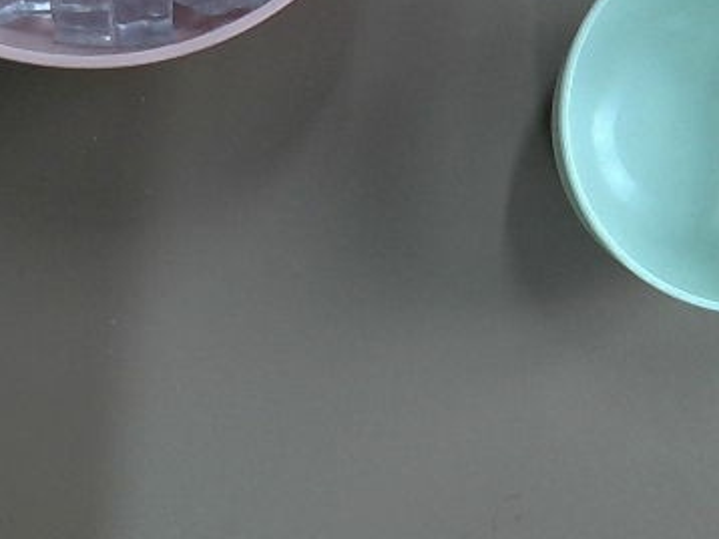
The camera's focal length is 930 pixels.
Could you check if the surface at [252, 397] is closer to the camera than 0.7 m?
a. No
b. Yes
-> b
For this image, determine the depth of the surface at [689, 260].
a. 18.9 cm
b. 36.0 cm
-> b
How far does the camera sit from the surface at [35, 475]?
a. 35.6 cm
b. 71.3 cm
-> a
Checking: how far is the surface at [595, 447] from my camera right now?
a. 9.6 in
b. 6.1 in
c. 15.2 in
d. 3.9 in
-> c
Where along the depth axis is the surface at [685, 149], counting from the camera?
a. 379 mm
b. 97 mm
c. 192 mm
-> a
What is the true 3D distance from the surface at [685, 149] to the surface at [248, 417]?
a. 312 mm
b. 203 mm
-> b
